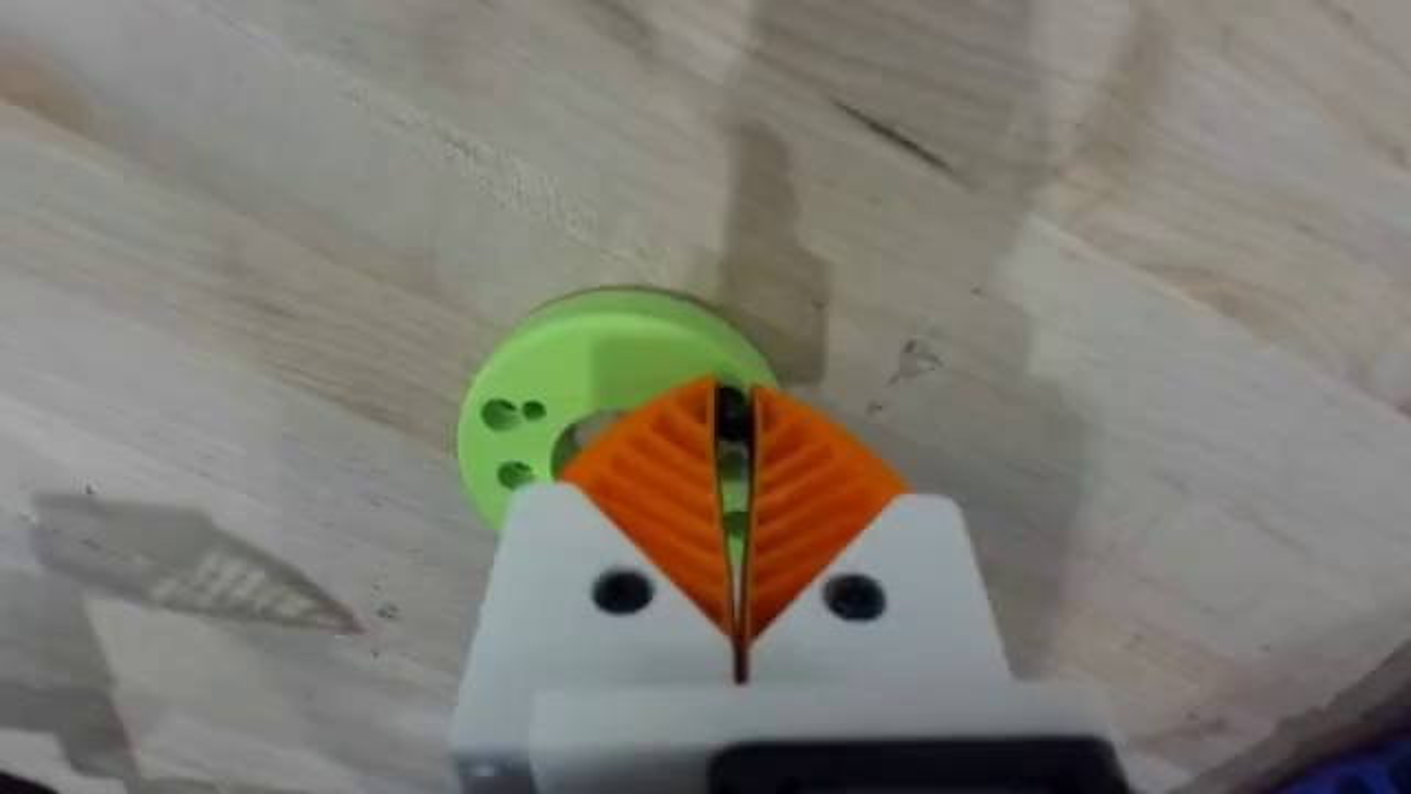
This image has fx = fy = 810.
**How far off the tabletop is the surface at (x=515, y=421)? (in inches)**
~0.7 in

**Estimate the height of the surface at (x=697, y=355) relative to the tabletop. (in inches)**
~0.7 in

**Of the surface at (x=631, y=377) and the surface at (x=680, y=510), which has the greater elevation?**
The surface at (x=680, y=510)

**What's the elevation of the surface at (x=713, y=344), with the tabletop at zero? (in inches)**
~0.7 in

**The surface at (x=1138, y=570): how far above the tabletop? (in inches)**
~0.0 in

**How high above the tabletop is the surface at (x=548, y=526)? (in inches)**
~3.7 in

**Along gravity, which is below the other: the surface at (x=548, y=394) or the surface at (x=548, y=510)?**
The surface at (x=548, y=394)

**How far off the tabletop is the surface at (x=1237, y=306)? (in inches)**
~0.0 in

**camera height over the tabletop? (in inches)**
~7.6 in

